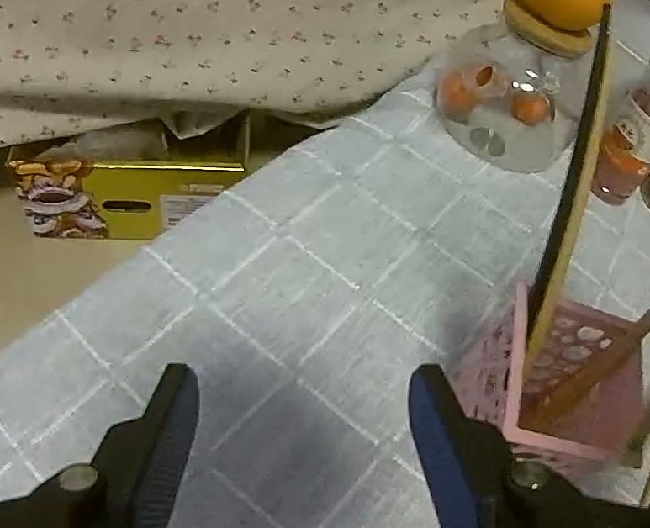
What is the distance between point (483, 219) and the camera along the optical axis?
1.281 ft

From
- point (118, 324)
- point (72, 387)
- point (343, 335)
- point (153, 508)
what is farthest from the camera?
point (343, 335)

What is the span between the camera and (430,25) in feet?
1.939

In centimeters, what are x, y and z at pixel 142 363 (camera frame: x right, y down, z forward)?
(-10.2, 5.7, 27.5)

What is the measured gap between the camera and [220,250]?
1.074ft

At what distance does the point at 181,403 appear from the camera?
107mm

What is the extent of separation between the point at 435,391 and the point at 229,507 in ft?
0.577

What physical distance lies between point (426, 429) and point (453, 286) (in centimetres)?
24.7

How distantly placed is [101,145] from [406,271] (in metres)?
0.372

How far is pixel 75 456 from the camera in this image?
0.237 meters

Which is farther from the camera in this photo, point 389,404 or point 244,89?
point 244,89

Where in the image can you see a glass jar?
(509, 114)

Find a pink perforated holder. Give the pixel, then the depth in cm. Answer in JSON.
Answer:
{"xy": [577, 383], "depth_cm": 24.4}

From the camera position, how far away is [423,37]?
596 mm

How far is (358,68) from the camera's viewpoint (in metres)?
0.591

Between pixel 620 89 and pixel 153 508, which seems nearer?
pixel 153 508

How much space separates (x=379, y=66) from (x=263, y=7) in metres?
0.162

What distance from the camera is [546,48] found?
14.04 inches

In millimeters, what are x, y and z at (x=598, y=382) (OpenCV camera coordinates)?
(143, 62, 238)
